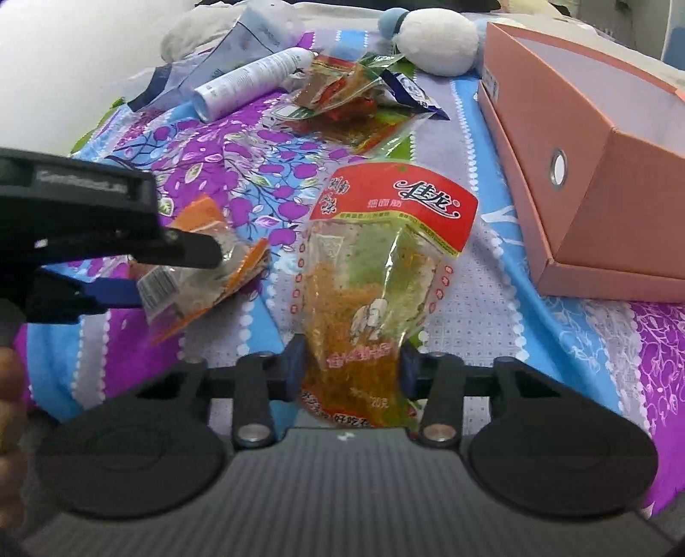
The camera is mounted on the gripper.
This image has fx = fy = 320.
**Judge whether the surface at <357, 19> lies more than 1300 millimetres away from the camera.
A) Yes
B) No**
B

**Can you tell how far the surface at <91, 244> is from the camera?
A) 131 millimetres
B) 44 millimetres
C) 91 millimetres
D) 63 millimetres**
C

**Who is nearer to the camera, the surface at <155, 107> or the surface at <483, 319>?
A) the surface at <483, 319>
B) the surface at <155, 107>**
A

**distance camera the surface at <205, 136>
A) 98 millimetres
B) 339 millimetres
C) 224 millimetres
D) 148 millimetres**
B

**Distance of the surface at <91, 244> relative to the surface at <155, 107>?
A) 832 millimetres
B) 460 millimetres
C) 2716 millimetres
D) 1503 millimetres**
B

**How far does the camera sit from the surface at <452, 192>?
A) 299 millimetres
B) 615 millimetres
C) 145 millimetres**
C

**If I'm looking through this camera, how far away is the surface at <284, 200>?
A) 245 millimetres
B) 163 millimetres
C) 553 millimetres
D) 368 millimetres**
A

